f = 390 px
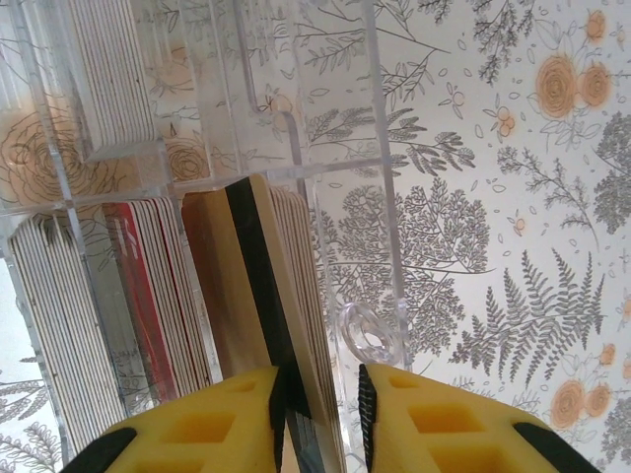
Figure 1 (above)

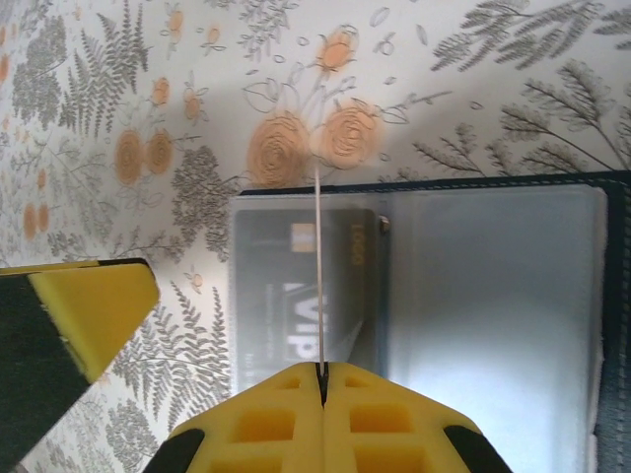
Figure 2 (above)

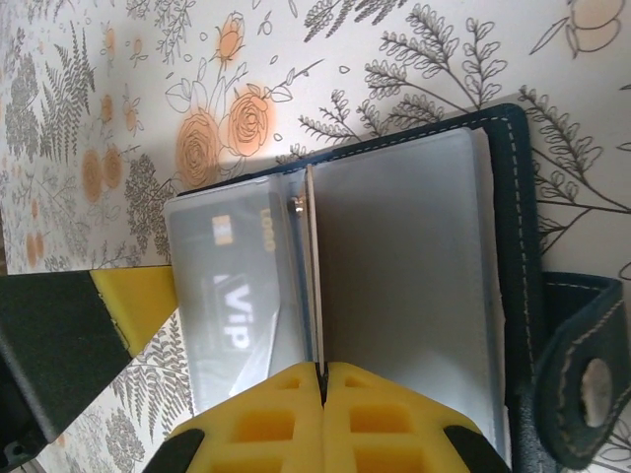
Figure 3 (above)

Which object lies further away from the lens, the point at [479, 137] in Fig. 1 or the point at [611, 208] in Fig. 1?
The point at [611, 208] in Fig. 1.

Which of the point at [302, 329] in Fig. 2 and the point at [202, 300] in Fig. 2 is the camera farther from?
The point at [202, 300] in Fig. 2.

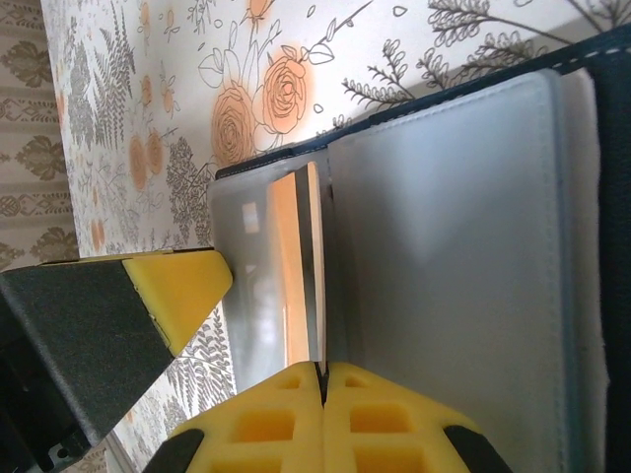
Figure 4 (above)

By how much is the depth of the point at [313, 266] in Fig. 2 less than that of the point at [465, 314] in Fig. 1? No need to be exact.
108mm.

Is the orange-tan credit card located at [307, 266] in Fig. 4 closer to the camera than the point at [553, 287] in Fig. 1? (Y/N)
Y.

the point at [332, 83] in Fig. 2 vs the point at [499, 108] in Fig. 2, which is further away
The point at [332, 83] in Fig. 2.

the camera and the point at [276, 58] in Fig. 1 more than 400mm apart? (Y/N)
N.

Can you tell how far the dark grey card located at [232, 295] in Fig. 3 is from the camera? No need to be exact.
Around 149mm.

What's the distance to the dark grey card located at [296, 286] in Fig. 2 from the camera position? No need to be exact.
Around 136mm.

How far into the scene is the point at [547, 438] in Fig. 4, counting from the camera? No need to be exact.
Around 74mm.

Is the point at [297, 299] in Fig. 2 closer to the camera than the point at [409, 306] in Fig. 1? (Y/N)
Y.

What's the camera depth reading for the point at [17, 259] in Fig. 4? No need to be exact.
Around 564mm.

